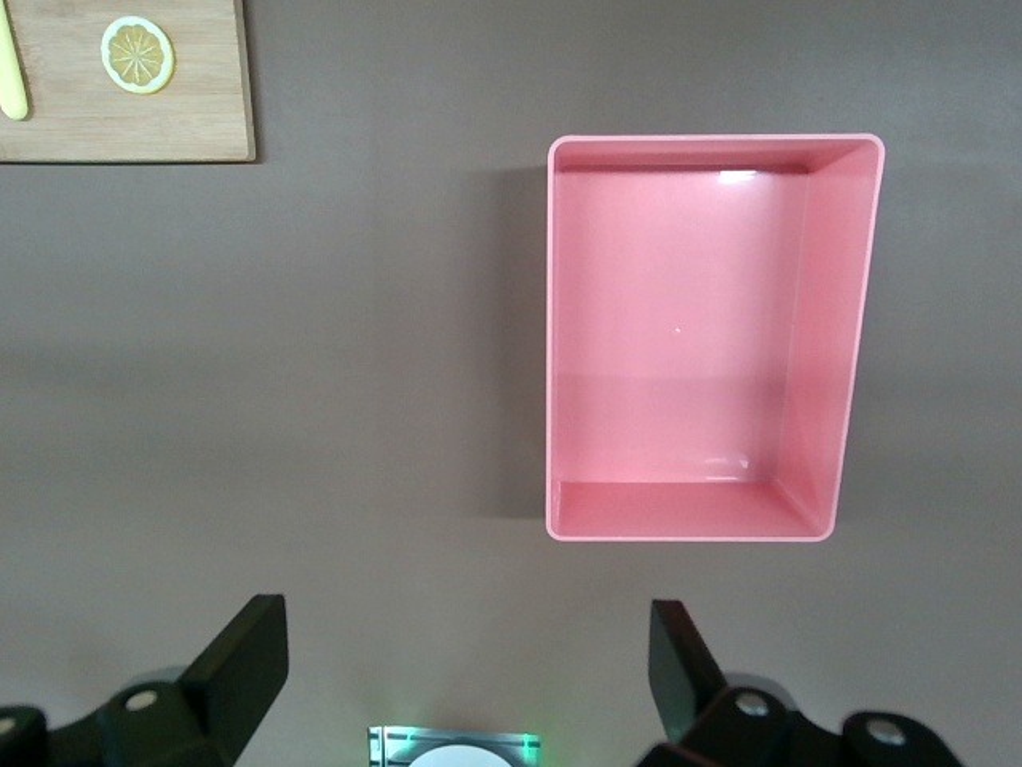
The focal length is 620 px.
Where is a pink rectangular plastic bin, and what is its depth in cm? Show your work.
Position in the image: (848, 336)
Edge pixels: (715, 136), (715, 540)
Span in the image = 540 - 136 = 404 px
True span ≈ 32.5 cm
Depth = focal length · true span / span in the image = 620 · 32.5 / 404 = 49.9 cm
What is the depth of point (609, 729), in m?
0.692
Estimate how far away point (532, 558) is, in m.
0.639
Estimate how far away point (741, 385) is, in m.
0.584
